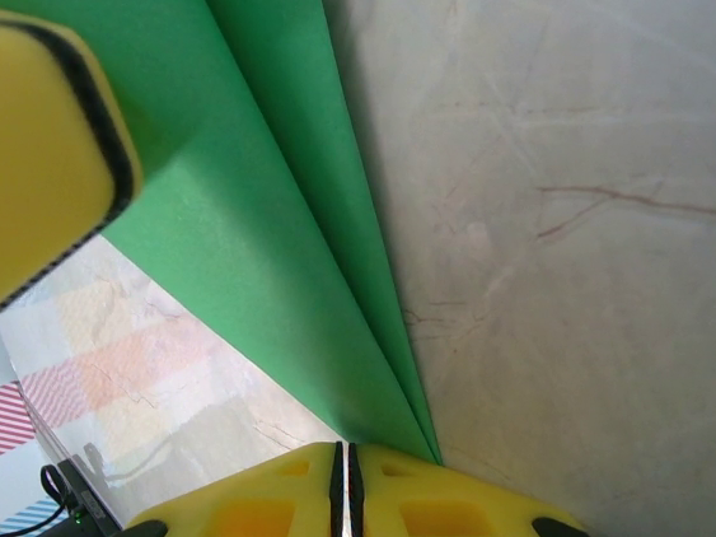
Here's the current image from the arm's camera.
As far as I can tell, the folded layers at x=271, y=215 are 6.5 centimeters from the camera.
As far as I can tell, pixel x=441, y=467 is 7.7 centimeters from the camera.
The camera sees pixel x=502, y=412 at a depth of 6.7 centimeters.
The z-distance from the camera to pixel x=101, y=370 is 23.1 centimeters.
The distance between the camera and pixel x=358, y=327 comes out to 7.3 centimeters.
Seen from the camera, pixel x=436, y=465 lies at a depth of 7.8 centimeters.
The folded layers at x=271, y=215 and pixel x=330, y=264 are 1.1 centimeters apart.
The depth of pixel x=330, y=264 is 7.0 centimeters.
